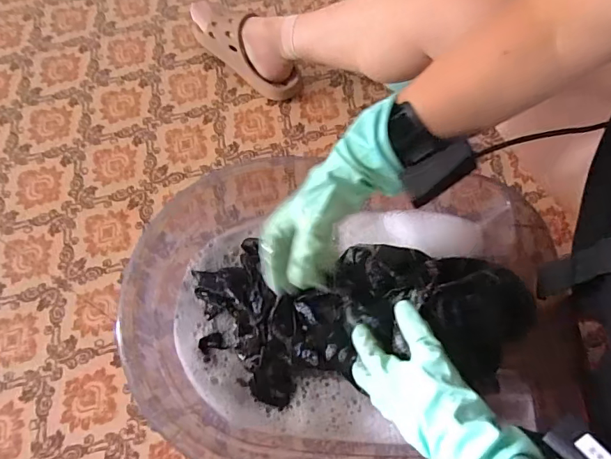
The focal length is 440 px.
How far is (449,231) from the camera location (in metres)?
0.628

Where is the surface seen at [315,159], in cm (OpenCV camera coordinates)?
(1.8, -12.2, 76.5)

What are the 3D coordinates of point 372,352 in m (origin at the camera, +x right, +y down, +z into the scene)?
(0.070, 0.129, 0.460)

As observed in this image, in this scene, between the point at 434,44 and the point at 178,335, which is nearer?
the point at 434,44

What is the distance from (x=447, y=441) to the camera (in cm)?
34.3

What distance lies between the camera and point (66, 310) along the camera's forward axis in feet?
2.166

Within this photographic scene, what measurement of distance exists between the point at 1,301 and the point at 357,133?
1.964 feet

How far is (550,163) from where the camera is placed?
46.0 centimetres

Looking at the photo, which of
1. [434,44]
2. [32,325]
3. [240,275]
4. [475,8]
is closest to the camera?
[475,8]

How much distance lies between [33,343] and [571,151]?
734mm

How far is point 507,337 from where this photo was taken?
45.3cm

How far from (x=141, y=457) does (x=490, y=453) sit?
1.538 feet

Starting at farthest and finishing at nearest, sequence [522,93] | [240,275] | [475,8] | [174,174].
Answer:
[174,174] > [240,275] > [475,8] > [522,93]

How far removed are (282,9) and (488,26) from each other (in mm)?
652

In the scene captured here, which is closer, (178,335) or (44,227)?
(178,335)

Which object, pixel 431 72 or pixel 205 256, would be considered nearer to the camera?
pixel 431 72

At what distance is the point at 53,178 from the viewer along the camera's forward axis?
741 millimetres

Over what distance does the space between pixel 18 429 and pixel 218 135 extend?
53.1 cm

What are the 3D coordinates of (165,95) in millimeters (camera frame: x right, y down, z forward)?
(-259, -247, 813)

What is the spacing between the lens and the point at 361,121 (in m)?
0.422

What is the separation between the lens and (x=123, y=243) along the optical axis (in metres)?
0.700

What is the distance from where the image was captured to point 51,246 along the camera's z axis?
2.294 ft

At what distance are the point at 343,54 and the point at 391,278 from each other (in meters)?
0.341
